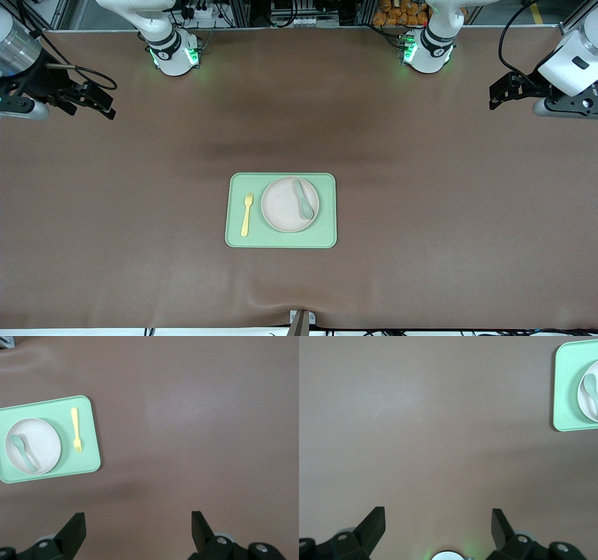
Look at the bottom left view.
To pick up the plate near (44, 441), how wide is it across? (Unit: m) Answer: I'd put it at 0.197 metres.
